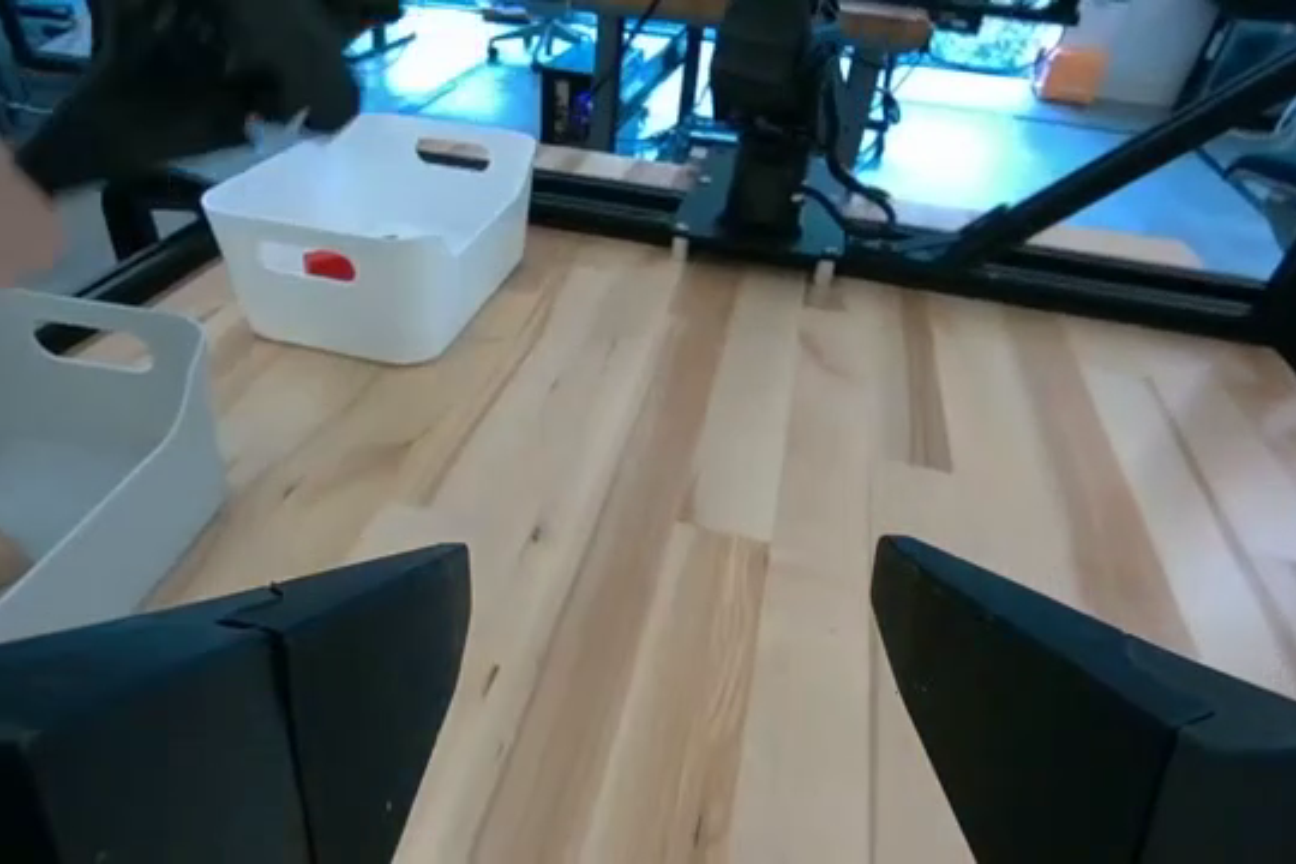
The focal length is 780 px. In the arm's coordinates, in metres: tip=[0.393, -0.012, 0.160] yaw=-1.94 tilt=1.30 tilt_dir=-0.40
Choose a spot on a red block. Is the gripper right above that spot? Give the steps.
Red block: pixel (322, 265)
Where the gripper would land: below the image
Error right in the image ≈ -0.150 m
Error up in the image ≈ 0.316 m
Image right, in the arm's axes = (cos(yaw), sin(yaw)) = (cos(-1.94), sin(-1.94)) = (-0.361, -0.933)
Image up, in the arm's axes = (-sin(yaw), cos(yaw)) = (0.933, -0.361)
Move = error right × image right + error up × image up = -0.150 × (-0.361, -0.933) + 0.316 × (0.933, -0.361) = (0.349, 0.026) m
New position = tip + move = (0.393, -0.012) + (0.349, 0.026) = (0.742, 0.014) m
Length of the move = √(0.349² + 0.026²) = 0.350 m
Lined up (within 0.02 m)? 0.350 ≥ 0.02, so no
